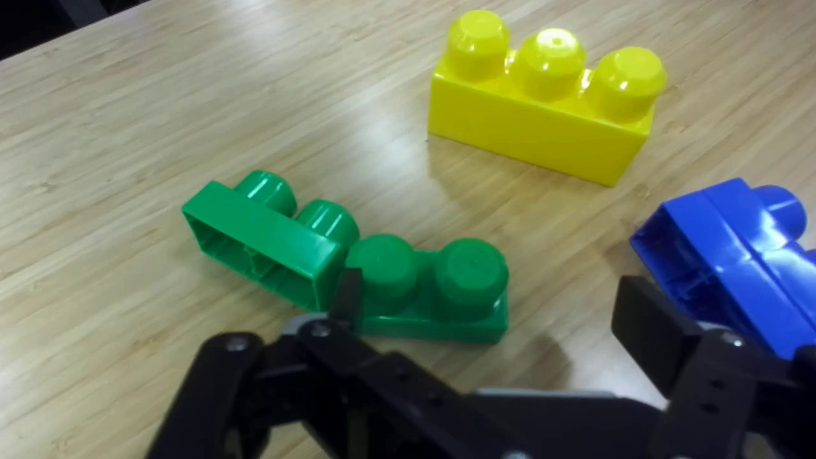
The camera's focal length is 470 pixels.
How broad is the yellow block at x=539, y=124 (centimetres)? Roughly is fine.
6 centimetres.

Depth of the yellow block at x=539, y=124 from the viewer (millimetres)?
205 millimetres.

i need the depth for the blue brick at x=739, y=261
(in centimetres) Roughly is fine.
17 centimetres.

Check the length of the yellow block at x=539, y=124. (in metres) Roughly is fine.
0.09 metres.

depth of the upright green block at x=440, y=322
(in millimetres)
168 millimetres.

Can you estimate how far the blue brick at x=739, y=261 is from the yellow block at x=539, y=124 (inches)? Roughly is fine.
4 inches.

